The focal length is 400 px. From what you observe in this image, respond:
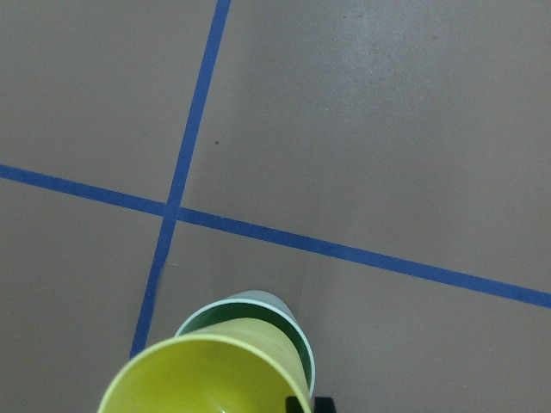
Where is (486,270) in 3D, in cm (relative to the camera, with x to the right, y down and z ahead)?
(15.0, 4.7, 28.2)

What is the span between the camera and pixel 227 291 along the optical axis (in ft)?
0.957

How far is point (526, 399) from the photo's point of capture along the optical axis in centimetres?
28.0

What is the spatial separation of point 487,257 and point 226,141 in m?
0.206

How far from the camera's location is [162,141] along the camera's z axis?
0.296 m

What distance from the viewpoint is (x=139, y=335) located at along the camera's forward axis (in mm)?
294

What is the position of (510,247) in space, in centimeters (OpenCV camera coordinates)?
(16.7, 3.0, 28.2)

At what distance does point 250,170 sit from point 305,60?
9.0 centimetres

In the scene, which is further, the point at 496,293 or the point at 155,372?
the point at 496,293

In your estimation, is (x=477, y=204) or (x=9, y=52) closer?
(x=477, y=204)

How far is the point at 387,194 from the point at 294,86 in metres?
0.105

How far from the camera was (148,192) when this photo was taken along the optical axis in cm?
29.6

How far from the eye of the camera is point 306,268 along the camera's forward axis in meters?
0.289

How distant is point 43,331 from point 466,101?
1.167 ft

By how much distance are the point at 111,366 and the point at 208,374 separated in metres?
0.135

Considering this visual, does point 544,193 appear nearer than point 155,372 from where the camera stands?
No

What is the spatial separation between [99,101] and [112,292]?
14.5cm

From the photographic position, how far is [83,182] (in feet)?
0.982

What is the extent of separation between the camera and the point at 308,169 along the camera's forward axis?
29.0cm

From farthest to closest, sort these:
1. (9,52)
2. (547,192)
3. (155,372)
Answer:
(9,52) → (547,192) → (155,372)

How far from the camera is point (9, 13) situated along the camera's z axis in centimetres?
30.5

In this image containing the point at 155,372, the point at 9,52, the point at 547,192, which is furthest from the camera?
the point at 9,52

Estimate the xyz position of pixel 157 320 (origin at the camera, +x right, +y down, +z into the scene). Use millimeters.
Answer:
(-88, 86, 294)
